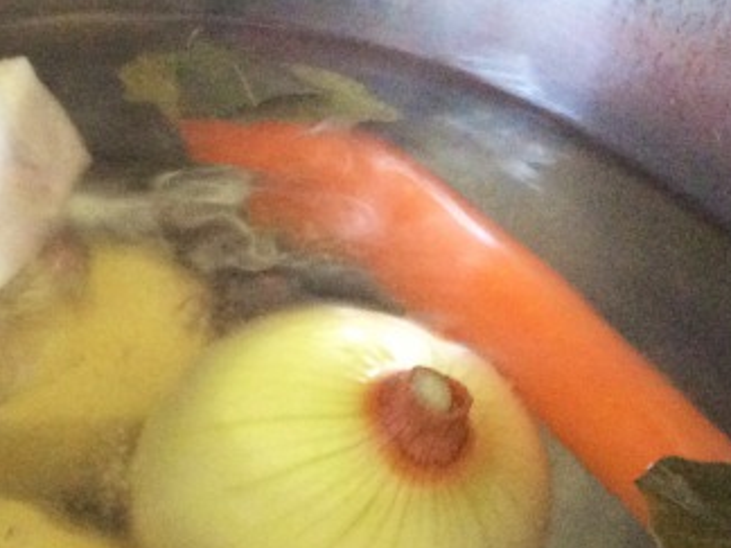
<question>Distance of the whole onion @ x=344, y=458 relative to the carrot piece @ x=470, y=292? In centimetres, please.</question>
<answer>approximately 10.0 centimetres</answer>
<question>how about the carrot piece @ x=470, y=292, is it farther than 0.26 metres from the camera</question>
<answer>yes</answer>
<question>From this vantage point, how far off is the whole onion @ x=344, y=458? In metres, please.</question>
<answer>approximately 0.427 metres</answer>
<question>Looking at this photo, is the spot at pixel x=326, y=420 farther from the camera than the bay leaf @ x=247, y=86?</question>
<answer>no</answer>
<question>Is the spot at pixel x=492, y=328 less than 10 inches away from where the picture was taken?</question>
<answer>no</answer>
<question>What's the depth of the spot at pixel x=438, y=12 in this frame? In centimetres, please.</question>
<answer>approximately 54.7 centimetres</answer>
